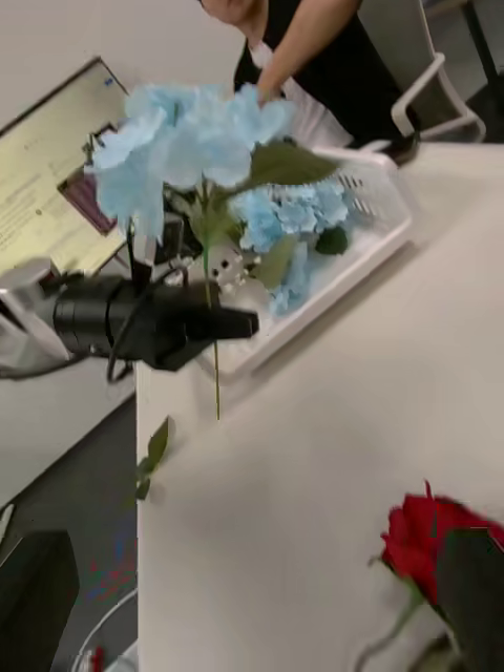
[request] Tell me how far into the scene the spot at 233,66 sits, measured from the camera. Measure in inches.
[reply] 83.4 in
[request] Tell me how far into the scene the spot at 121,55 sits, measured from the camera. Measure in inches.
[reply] 77.2 in
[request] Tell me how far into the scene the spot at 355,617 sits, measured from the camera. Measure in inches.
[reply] 12.2 in
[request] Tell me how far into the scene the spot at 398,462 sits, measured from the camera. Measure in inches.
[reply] 14.5 in
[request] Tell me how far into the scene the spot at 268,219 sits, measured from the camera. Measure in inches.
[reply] 25.7 in
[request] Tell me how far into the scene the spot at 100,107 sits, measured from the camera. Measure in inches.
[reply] 75.2 in
